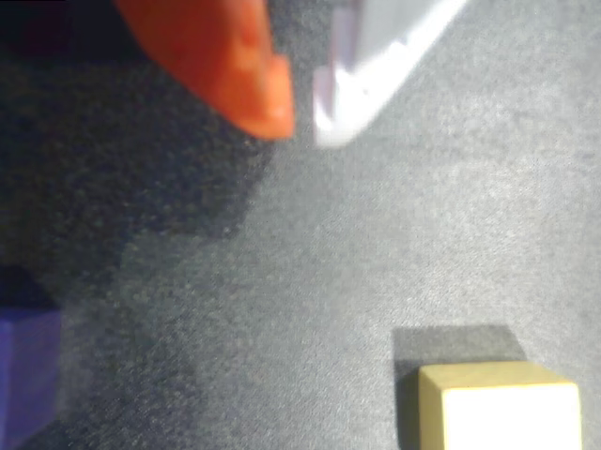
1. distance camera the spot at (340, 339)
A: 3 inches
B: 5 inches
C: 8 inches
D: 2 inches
B
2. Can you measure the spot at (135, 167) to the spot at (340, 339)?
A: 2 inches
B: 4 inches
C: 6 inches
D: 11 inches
A
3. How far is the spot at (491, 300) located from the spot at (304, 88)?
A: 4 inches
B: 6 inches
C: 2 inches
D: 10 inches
C
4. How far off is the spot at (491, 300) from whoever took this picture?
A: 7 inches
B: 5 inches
B
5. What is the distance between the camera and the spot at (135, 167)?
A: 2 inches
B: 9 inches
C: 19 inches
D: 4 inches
D
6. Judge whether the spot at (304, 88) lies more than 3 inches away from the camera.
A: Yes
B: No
A
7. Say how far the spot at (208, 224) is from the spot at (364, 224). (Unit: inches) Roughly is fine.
1 inch.
